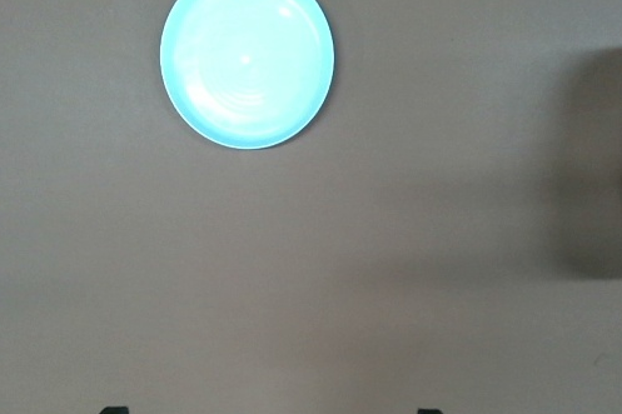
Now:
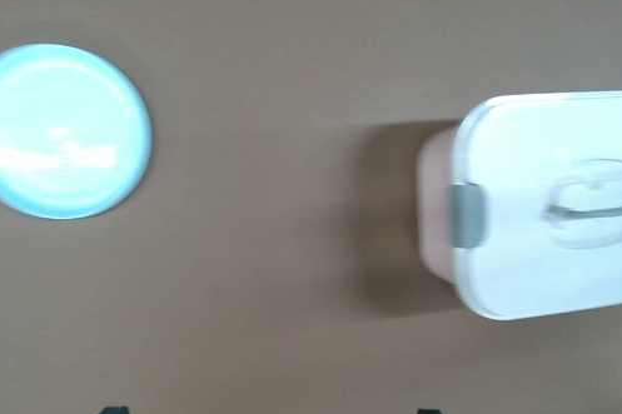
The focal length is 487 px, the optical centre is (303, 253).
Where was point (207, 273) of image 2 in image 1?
[383, 213]
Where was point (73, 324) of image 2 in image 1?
[248, 255]
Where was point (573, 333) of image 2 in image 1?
out of view
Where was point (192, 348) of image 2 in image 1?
[360, 290]
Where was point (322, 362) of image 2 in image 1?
[499, 321]
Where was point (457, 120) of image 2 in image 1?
out of view
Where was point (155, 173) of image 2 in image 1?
[338, 103]
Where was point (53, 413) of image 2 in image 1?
[225, 338]
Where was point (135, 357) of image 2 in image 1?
[304, 293]
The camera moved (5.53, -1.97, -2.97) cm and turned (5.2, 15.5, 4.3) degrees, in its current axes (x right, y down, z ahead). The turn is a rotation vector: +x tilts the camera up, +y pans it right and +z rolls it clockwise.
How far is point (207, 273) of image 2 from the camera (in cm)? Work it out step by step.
In image 1: (383, 213)
Lens distortion: small
With the camera's turn undone = (383, 213) rotated by (-5.2, -15.5, -4.3) degrees = (249, 257)
Shift in x = 249 - 207 = 42 px
Pixels from centre = 249 - 303 = -54 px
Depth = (focal length * move right - pixels from centre * move ahead) / shift = (487 * 5.53 - (-54) * (-2.97)) / 42 = (2693.11 - 160.38) / 42 = 2532.73 / 42 = 60.3 cm
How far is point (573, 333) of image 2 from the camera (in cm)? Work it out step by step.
In image 1: out of view, so can't triangulate
Estimated depth ≈ 73.8 cm
